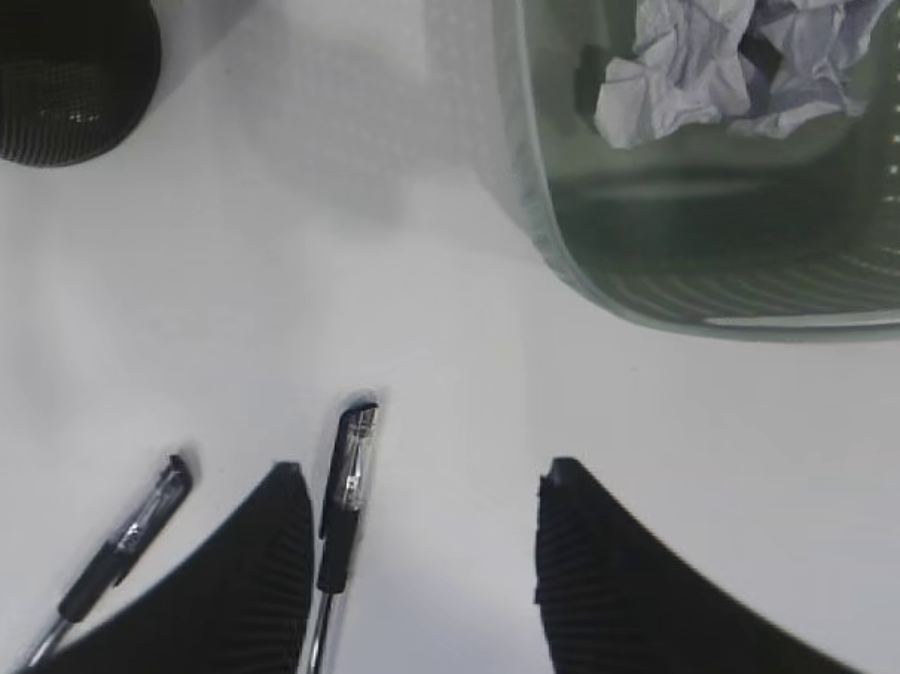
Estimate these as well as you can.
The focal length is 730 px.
The basket located at (543, 195) sits on which side of the fingers, left or right?
right
tcp to the basket located at (543, 195) along the approach axis, how far
A rough figure will do.
0.06 meters
From the wrist camera's point of view, how high or low is the basket located at (543, 195) relative to the gripper's aim? A rough figure will do.
up 0.03 meters
What is the distance that the fingertips are from the pen holder located at (45, 76)? A rough figure will do.
0.14 meters
